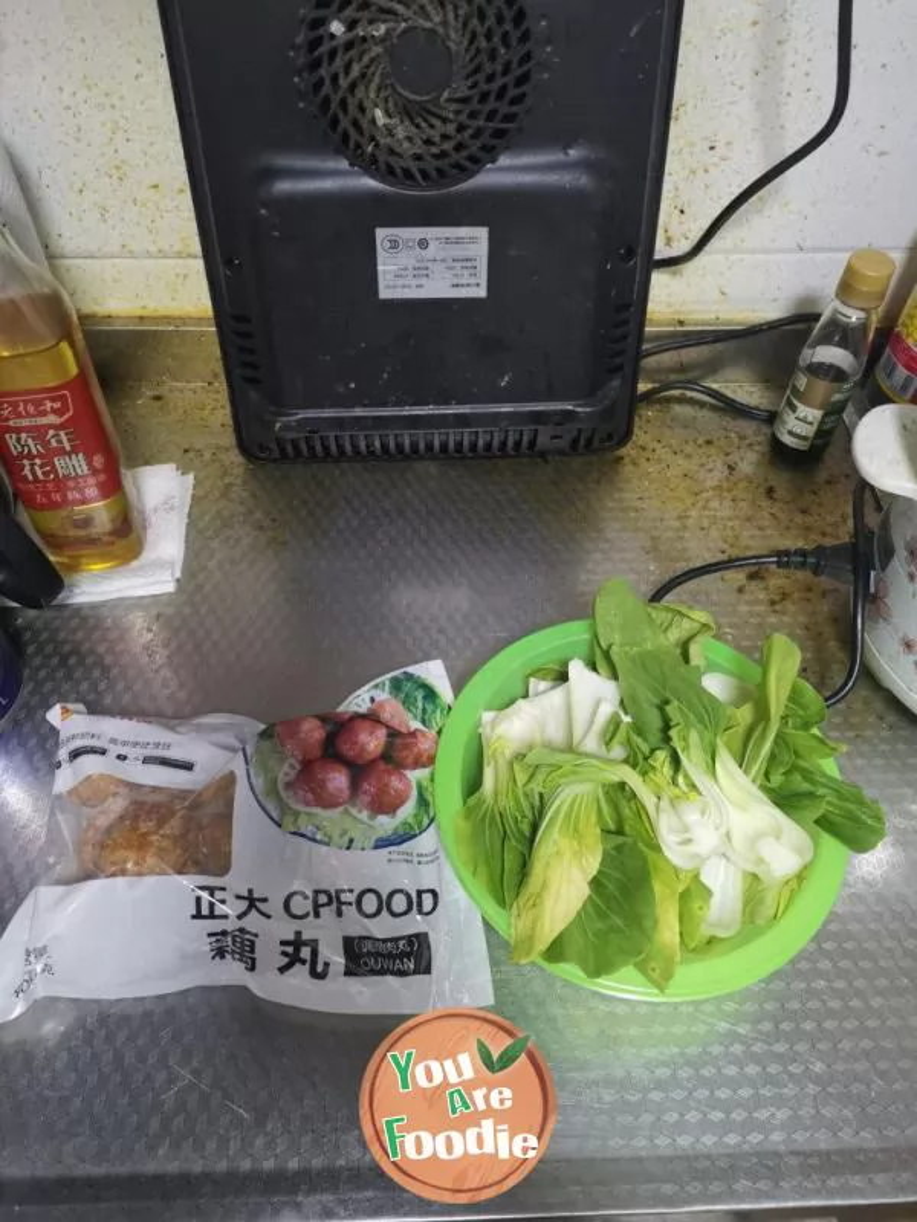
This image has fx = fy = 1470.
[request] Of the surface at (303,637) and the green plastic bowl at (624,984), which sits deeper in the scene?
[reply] the surface at (303,637)
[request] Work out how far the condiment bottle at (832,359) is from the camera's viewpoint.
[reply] 95.4 centimetres
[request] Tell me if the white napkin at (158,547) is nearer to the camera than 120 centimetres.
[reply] yes
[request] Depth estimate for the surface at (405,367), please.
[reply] 91.6 centimetres
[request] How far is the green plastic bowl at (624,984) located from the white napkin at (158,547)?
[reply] 42.3 centimetres
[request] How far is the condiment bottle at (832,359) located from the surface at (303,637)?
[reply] 38.6 centimetres
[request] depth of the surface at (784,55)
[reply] 89.7 centimetres
